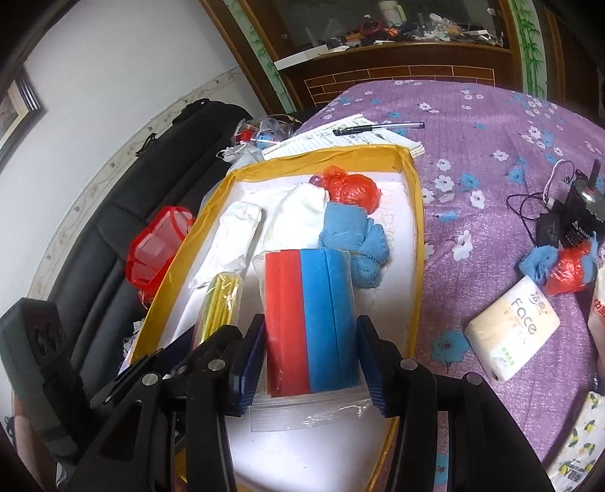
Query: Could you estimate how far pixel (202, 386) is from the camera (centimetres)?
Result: 6.5 centimetres
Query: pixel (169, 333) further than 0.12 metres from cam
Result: Yes
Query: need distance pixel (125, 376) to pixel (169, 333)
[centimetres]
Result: 9.5 centimetres
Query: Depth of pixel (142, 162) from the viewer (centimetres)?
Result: 83.2 centimetres
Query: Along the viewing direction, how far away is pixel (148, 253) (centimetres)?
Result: 55.7 centimetres
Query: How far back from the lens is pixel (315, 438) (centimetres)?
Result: 12.2 centimetres
